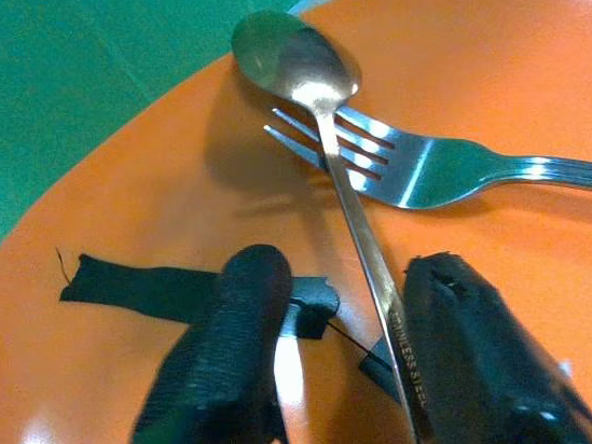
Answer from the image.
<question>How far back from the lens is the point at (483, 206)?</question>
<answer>4.6 inches, roughly.</answer>
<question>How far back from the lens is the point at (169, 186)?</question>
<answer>5.8 inches, roughly.</answer>
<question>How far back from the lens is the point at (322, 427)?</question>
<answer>4.0 inches, roughly.</answer>
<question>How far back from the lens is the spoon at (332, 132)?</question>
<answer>5.1 inches, roughly.</answer>
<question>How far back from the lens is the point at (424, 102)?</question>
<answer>5.4 inches, roughly.</answer>
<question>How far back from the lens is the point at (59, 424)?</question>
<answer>4.5 inches, roughly.</answer>
